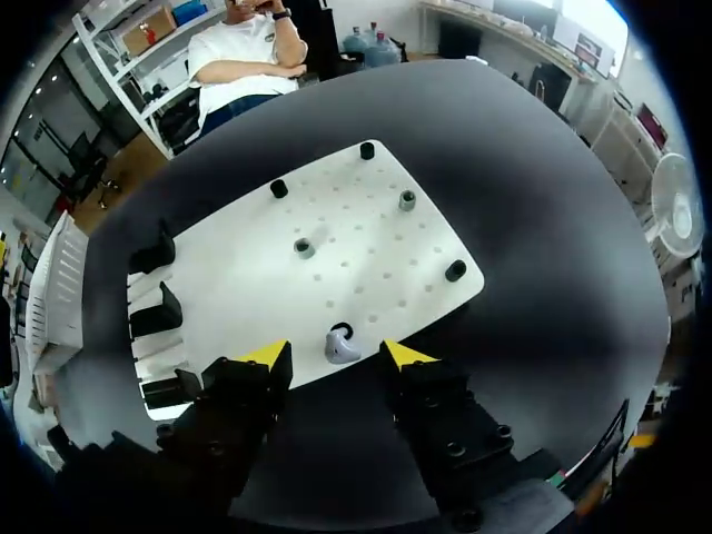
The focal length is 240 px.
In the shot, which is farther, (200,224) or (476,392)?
(200,224)

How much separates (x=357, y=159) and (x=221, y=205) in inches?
5.19

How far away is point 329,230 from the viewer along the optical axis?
16.5 cm

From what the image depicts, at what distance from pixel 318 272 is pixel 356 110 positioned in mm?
197

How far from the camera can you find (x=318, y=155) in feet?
0.68

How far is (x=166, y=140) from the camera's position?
1255 mm

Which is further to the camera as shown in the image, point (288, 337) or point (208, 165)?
point (208, 165)

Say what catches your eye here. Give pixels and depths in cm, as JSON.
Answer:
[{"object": "earbud", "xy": [342, 349], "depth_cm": 10.2}, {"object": "white board", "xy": [367, 238], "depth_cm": 15.9}]

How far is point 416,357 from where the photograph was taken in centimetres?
9.2

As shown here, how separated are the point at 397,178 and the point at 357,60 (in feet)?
6.21

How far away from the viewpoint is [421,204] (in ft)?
0.54

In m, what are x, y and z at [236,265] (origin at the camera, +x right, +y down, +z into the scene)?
(-0.080, 0.004, 0.164)

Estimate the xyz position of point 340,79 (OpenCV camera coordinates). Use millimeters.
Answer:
(-3, -264, 272)

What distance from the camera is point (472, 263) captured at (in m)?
0.14

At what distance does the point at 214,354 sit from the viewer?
14.0 cm

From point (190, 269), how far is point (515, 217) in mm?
277

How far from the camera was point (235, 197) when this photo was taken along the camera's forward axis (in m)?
0.20

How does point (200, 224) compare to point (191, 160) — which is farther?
point (191, 160)
